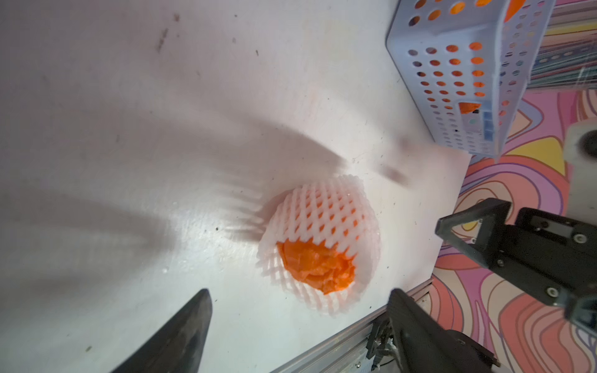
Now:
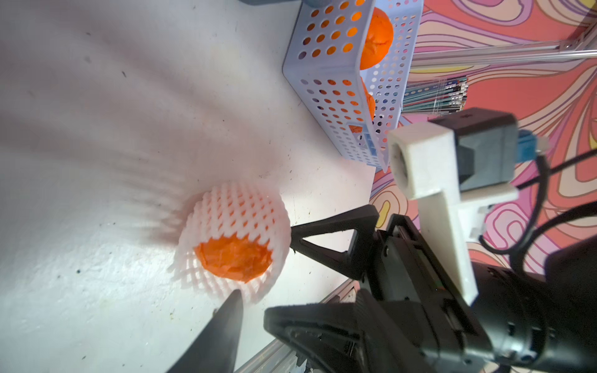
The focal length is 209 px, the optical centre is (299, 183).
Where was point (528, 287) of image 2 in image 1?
moved
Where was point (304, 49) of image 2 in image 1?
[417, 14]
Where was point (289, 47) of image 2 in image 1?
[395, 16]
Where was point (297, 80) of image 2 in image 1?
[403, 51]
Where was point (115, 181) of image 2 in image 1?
[243, 153]
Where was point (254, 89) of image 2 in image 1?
[357, 65]
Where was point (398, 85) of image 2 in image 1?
[525, 51]
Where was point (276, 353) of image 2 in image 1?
[350, 339]
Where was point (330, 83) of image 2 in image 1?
[450, 50]
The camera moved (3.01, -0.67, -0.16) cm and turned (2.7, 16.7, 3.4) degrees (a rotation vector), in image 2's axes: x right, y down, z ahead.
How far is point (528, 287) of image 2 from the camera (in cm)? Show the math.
Same point in image 1: it moved, so can't triangulate
Estimated depth ≈ 13.9 cm
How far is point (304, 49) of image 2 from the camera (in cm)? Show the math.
Same point in image 1: (417, 14)
Lens distortion: small, but non-square pixels can throw off triangulation
Estimated depth ≈ 19.6 cm
